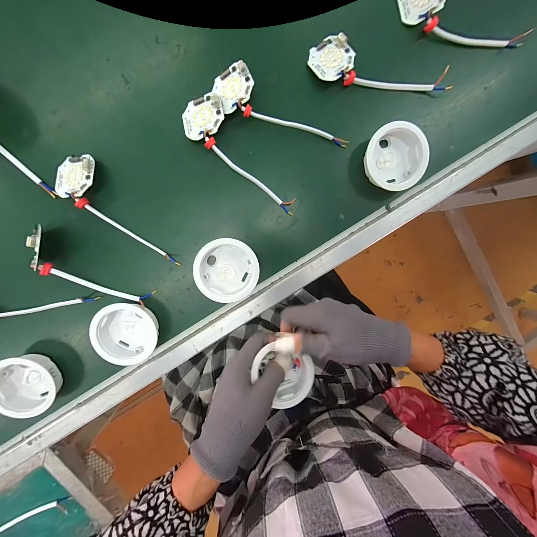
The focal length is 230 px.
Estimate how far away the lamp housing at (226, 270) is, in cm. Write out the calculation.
Endpoints: (192, 270), (259, 270)
Actual size ≈ 8.0 cm
Size in the image = 259 - 192 = 67 px
Depth = focal length * actual size / size in the image = 230 * 8.0 / 67 = 27.5 cm
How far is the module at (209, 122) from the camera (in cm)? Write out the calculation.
Endpoints: (202, 95), (290, 216)
Actual size ≈ 16.9 cm
Size in the image = sqrt((290 - 202)^2 + (216 - 95)^2) = 150 px
Depth = focal length * actual size / size in the image = 230 * 16.9 / 150 = 25.9 cm
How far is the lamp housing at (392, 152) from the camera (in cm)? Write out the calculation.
Endpoints: (396, 120), (396, 192)
Actual size ≈ 8.4 cm
Size in the image = 192 - 120 = 72 px
Depth = focal length * actual size / size in the image = 230 * 8.4 / 72 = 26.8 cm
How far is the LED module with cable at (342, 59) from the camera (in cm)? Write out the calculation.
Endpoints: (308, 51), (452, 87)
Actual size ≈ 16.9 cm
Size in the image = sqrt((452 - 308)^2 + (87 - 51)^2) = 148 px
Depth = focal length * actual size / size in the image = 230 * 16.9 / 148 = 26.3 cm
